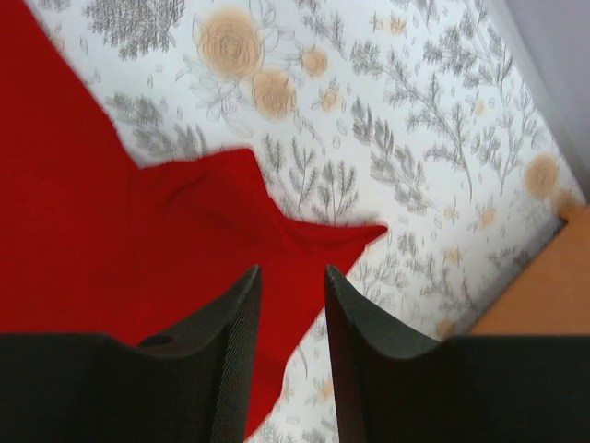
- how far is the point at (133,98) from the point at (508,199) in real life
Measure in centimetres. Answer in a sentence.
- Going straight from the point at (508,199) to the point at (133,98) covers 31.1 cm.
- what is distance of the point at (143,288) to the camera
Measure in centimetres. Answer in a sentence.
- Looking through the camera, the point at (143,288) is about 24.3 cm away.
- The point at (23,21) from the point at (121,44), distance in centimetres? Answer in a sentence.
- The point at (121,44) lies at a distance from the point at (23,21) of about 4.9 cm.
